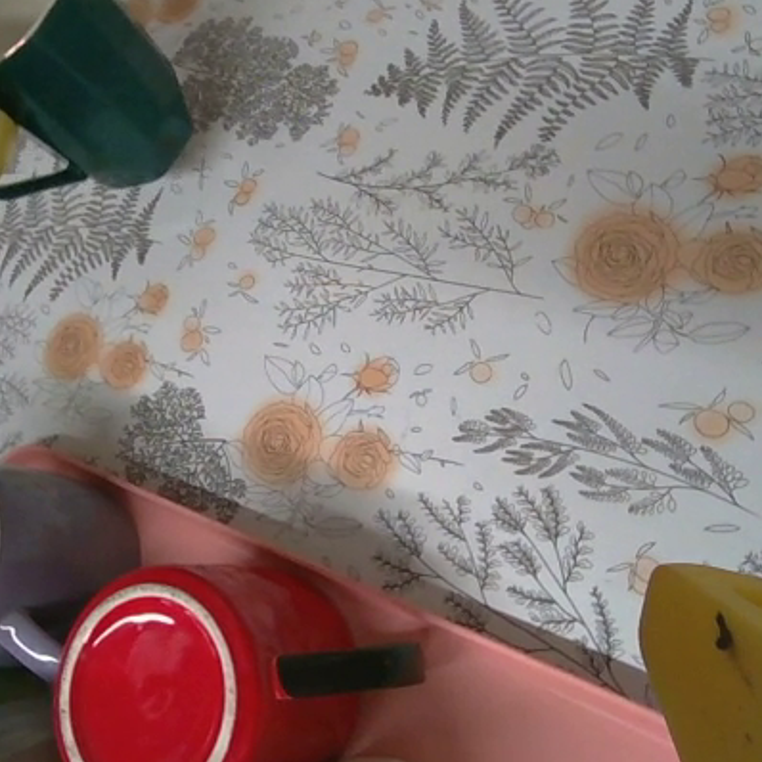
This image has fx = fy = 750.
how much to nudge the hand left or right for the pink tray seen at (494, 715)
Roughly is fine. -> 8 centimetres right
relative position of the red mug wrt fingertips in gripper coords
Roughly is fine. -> 2 centimetres left / 13 centimetres down / 10 centimetres forward
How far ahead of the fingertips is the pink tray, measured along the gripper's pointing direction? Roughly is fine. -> 12 centimetres
